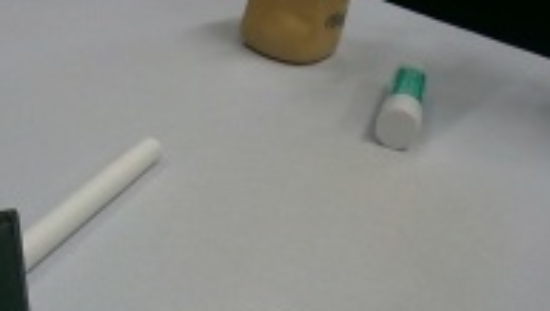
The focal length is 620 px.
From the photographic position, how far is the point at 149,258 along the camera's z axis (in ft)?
0.804

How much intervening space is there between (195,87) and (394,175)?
0.139 meters

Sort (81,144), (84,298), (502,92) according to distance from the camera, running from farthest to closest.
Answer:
(502,92)
(81,144)
(84,298)

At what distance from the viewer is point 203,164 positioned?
31.8cm

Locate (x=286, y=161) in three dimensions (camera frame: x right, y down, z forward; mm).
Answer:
(6, 4, 336)

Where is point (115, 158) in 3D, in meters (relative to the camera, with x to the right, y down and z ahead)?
(-0.079, 0.002, 0.307)

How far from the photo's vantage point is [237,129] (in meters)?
0.356

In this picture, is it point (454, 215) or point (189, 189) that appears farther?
point (454, 215)

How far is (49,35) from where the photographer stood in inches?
16.82

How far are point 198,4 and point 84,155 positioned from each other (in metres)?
0.277

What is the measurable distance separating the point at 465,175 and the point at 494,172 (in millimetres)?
24

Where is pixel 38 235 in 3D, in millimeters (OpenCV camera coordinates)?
(-89, 30, 230)

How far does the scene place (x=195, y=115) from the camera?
363 millimetres

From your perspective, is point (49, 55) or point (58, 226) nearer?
point (58, 226)

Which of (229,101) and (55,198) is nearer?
(55,198)

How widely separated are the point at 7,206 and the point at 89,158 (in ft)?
0.174

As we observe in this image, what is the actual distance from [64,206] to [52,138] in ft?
0.249

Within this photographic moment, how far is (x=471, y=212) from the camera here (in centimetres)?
32.4

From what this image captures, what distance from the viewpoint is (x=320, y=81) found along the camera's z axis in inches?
17.58

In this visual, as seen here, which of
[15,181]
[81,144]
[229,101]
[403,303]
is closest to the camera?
[403,303]

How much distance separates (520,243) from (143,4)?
0.356 m

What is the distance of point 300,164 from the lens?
1.104ft

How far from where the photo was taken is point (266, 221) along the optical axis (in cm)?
28.2
